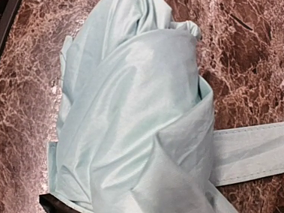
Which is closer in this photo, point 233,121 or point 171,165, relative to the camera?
point 171,165

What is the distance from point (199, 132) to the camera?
0.082 meters

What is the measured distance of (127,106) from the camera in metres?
0.077

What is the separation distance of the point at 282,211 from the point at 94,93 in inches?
4.89

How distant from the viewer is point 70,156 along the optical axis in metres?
0.087

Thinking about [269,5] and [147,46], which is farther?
[269,5]

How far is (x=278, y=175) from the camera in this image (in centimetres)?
13.0

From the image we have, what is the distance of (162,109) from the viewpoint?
0.253 feet

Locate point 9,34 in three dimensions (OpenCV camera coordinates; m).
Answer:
(-0.083, -0.044, 0.142)

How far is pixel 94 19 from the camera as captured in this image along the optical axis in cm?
8.8

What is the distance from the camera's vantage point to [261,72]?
0.467 feet

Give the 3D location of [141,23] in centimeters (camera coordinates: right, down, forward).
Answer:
(0.0, -2.8, 8.4)

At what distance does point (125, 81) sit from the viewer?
7.9 centimetres

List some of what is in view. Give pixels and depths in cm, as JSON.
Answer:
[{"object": "bundled pale mint-green fabric umbrella", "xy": [138, 145], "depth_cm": 7.4}]

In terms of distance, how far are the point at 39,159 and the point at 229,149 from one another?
4.02 inches

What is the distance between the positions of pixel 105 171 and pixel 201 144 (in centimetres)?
3.2
